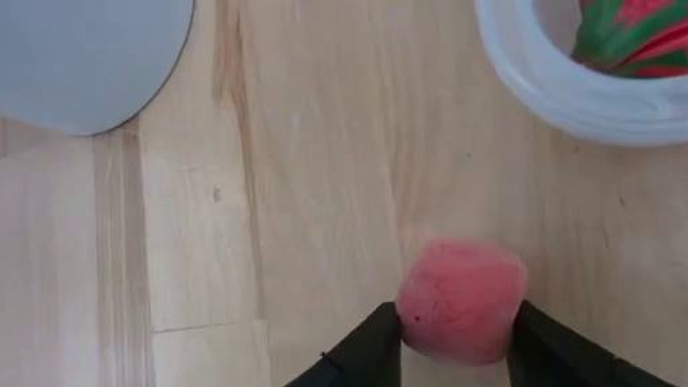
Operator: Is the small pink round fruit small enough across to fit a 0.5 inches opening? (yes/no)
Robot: no
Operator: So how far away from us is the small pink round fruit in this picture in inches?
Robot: approx. 3.6 inches
